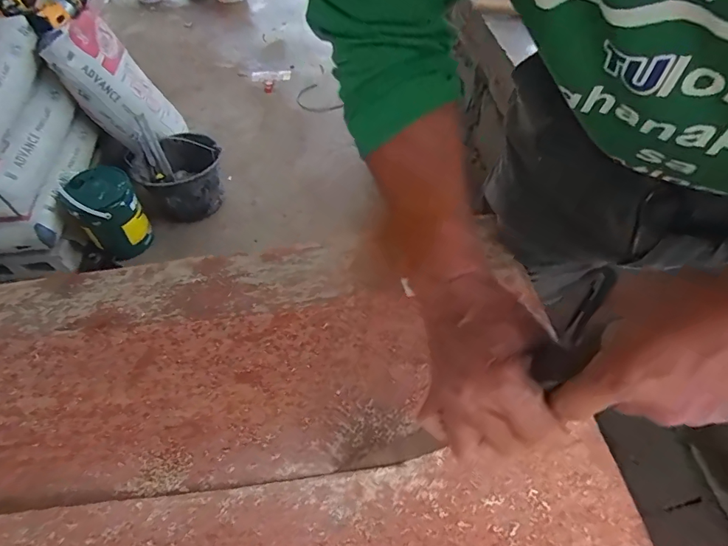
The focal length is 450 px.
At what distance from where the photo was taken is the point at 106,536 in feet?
1.269

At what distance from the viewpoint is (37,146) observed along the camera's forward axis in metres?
1.107

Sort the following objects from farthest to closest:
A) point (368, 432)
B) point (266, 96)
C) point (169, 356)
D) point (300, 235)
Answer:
1. point (266, 96)
2. point (300, 235)
3. point (169, 356)
4. point (368, 432)

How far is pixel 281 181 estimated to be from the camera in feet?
5.124

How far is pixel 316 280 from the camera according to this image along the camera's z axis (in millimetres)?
569

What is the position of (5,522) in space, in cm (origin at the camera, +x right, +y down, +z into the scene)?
(-32.7, 22.7, 38.9)

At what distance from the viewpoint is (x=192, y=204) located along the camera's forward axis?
1324mm

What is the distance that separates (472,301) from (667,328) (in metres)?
0.104

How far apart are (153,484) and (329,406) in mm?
185

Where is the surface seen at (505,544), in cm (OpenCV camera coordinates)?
(12.0, 23.1, 39.1)

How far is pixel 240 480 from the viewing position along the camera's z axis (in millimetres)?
421

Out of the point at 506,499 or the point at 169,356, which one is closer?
the point at 506,499

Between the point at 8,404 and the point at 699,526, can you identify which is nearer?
the point at 8,404

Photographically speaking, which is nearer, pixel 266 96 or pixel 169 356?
pixel 169 356

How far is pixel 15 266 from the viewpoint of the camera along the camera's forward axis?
3.889 ft

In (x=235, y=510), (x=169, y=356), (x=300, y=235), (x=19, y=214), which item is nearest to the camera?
(x=235, y=510)

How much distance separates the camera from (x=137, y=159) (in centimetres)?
133.2

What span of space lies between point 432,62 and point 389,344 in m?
0.296

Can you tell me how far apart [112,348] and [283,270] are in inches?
8.85

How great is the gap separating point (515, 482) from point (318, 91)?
5.700 feet

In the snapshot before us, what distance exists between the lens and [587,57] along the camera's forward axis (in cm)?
28.1

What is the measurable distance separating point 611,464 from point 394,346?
22.9 cm

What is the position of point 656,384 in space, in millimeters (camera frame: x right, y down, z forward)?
(149, 57, 239)
